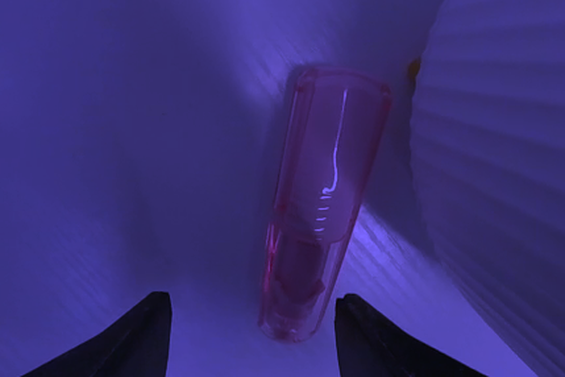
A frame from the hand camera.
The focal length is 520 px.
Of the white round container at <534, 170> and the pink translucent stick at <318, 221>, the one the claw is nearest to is the pink translucent stick.
